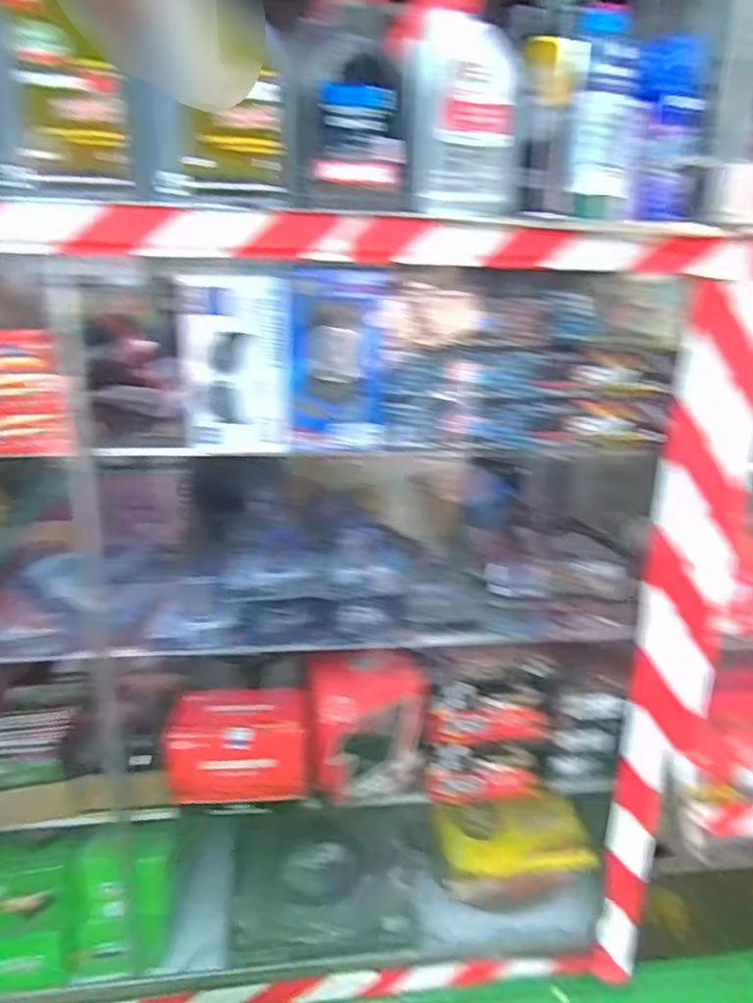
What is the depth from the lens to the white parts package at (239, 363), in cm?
66.4
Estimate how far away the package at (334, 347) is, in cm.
68.4
